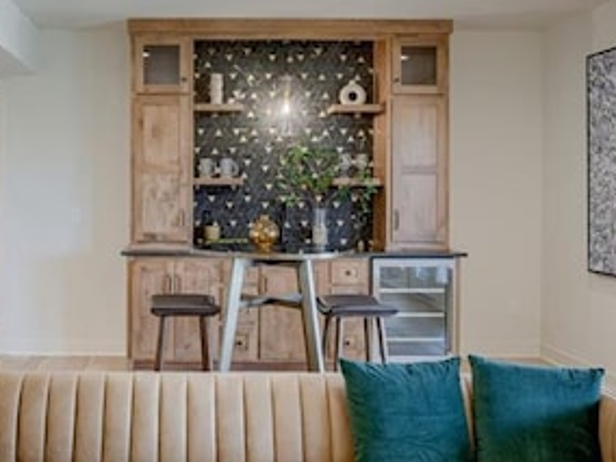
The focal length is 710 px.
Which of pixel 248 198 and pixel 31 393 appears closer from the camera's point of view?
pixel 31 393

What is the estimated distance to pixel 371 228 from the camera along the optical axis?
5.86 metres

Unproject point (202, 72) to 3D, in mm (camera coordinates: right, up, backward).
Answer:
(-840, 1258, -5522)

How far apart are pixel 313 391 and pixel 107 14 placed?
11.3 ft

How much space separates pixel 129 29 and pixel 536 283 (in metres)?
3.80

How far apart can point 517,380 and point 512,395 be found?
52 millimetres

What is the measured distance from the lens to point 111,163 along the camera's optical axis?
5461 mm

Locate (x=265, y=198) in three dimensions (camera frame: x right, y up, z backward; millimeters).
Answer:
(-354, 263, -5670)

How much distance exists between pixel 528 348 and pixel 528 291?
0.45 m

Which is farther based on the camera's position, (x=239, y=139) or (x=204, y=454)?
(x=239, y=139)

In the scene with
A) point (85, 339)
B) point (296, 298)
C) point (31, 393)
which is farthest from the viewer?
point (85, 339)

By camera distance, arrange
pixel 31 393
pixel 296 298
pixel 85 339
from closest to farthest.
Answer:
1. pixel 31 393
2. pixel 296 298
3. pixel 85 339

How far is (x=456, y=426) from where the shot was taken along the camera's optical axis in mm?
2474

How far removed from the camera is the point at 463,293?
609 centimetres

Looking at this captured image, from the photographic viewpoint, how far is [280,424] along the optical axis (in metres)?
2.44

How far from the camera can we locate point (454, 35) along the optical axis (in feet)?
19.5

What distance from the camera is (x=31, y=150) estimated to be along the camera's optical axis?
17.6 ft

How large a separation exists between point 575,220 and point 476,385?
3.46 meters

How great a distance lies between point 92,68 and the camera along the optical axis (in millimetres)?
5411

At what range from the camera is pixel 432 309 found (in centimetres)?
550

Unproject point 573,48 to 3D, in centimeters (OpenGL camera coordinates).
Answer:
(191, 136, -561)

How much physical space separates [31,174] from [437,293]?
323 centimetres
